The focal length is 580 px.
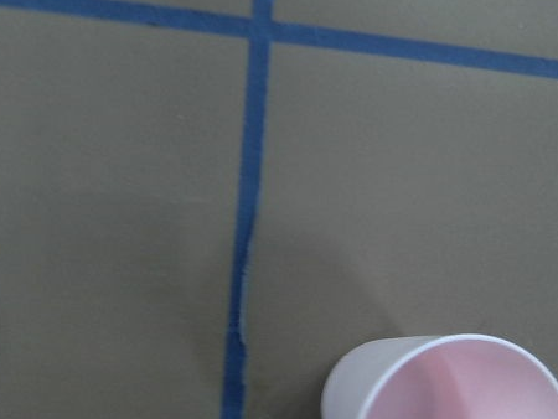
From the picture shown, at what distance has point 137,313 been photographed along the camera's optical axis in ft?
0.809

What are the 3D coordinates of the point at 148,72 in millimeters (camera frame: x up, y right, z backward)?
(60, -57, -260)

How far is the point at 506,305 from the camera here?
0.272m

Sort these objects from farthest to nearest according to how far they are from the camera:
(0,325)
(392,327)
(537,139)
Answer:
(537,139), (392,327), (0,325)

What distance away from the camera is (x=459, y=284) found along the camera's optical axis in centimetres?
27.0

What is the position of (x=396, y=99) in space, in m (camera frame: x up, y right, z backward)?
(0.052, 0.056, -0.276)

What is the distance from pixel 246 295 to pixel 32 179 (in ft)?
0.336

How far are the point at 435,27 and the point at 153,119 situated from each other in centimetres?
14.2

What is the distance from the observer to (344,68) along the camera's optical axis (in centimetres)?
27.4

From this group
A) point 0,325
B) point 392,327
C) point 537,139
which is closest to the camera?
point 0,325

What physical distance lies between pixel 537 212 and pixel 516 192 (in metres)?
0.015

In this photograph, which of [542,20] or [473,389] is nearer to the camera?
[473,389]

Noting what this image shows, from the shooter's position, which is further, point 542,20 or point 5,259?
point 542,20

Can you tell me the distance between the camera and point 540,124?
0.286 metres

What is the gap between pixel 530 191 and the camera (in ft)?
0.923

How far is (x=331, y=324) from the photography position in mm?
259

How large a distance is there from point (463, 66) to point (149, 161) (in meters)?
0.157

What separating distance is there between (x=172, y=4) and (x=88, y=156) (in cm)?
7.8

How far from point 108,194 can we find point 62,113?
3.9 centimetres

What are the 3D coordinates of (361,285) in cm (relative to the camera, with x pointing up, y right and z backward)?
(-3.5, 3.8, -26.3)

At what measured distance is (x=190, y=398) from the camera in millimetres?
246

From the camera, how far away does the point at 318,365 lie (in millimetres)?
255
